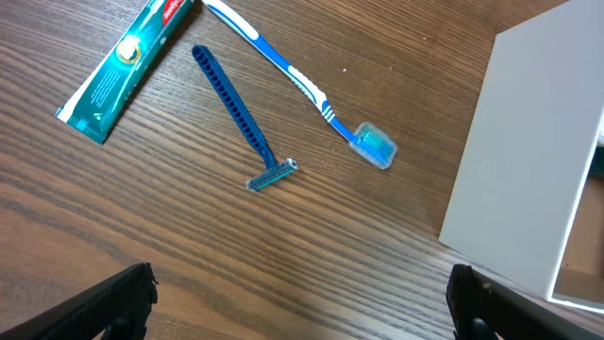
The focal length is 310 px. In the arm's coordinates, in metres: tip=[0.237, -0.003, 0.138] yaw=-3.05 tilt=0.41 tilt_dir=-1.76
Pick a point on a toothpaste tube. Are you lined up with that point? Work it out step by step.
Toothpaste tube: pixel (91, 110)
Going straight down, the gripper lands at: (278, 200)
Offset right in the picture: about -0.132 m
Offset up in the picture: about 0.067 m
Picture right, in the arm's axes = (cos(yaw), sin(yaw)) = (cos(-3.05), sin(-3.05)) = (-0.996, -0.091)
Picture up, in the arm's axes = (-sin(yaw), cos(yaw)) = (0.091, -0.996)
Move = offset right * picture right + offset up * picture up = -0.132 * (-0.996, -0.091) + 0.067 * (0.091, -0.996) = (0.138, -0.055) m
Target = tip + move = (0.237, -0.003) + (0.138, -0.055) = (0.375, -0.058) m
Length of the move = sqrt(0.138^2 + (-0.055)^2) = 0.149 m
Lined up (within 0.02 m)? 0.149 >= 0.02, so no
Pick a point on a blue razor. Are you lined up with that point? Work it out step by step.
Blue razor: pixel (277, 170)
Going straight down, the gripper lands at: (278, 200)
Offset right in the picture: about -0.001 m
Offset up in the picture: about 0.025 m
Picture right, in the arm's axes = (cos(yaw), sin(yaw)) = (cos(-3.05), sin(-3.05)) = (-0.996, -0.091)
Picture up, in the arm's axes = (-sin(yaw), cos(yaw)) = (0.091, -0.996)
Move = offset right * picture right + offset up * picture up = -0.001 * (-0.996, -0.091) + 0.025 * (0.091, -0.996) = (0.003, -0.025) m
Target = tip + move = (0.237, -0.003) + (0.003, -0.025) = (0.240, -0.028) m
Length of the move = sqrt(0.003^2 + (-0.025)^2) = 0.025 m
Lined up (within 0.02 m)? 0.025 >= 0.02, so no
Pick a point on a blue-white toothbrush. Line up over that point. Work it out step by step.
Blue-white toothbrush: pixel (370, 142)
Going straight down, the gripper lands at: (278, 200)
Offset right in the picture: about 0.072 m
Offset up in the picture: about 0.048 m
Picture right, in the arm's axes = (cos(yaw), sin(yaw)) = (cos(-3.05), sin(-3.05)) = (-0.996, -0.091)
Picture up, in the arm's axes = (-sin(yaw), cos(yaw)) = (0.091, -0.996)
Move = offset right * picture right + offset up * picture up = 0.072 * (-0.996, -0.091) + 0.048 * (0.091, -0.996) = (-0.067, -0.054) m
Target = tip + move = (0.237, -0.003) + (-0.067, -0.054) = (0.170, -0.057) m
Length of the move = sqrt((-0.067)^2 + (-0.054)^2) = 0.086 m
Lined up before moving (within 0.02 m)? 0.086 >= 0.02, so no
